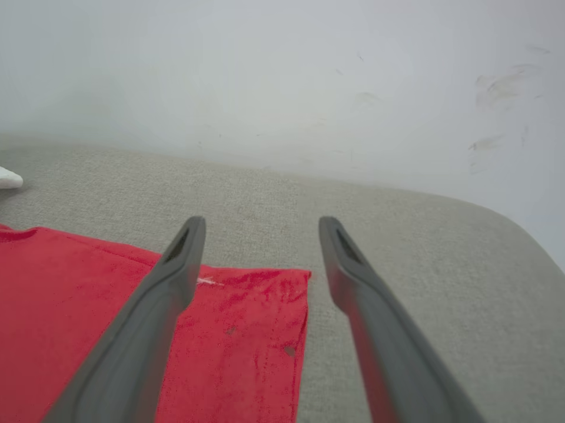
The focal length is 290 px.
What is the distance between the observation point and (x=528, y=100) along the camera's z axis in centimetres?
44.5

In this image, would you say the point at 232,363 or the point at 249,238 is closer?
the point at 232,363

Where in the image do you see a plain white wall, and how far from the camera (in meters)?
[237,77], 0.449 meters

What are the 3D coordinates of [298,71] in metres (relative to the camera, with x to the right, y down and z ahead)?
(0.023, -0.215, 0.440)

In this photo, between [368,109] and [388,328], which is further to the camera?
[368,109]

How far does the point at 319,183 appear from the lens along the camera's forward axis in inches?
14.47

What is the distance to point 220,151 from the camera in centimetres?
52.9

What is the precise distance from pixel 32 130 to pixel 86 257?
50.9 cm

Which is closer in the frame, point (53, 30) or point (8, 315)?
point (8, 315)

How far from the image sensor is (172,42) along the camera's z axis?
0.421 metres

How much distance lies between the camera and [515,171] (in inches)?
20.24

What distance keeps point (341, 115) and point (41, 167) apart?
0.425m

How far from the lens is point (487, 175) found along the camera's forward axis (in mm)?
525

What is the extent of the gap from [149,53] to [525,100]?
580 mm

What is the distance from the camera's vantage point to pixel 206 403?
153 mm

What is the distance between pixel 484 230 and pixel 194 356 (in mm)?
332

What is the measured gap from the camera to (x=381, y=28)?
401mm

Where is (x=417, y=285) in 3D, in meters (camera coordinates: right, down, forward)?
(0.112, 0.062, 0.248)
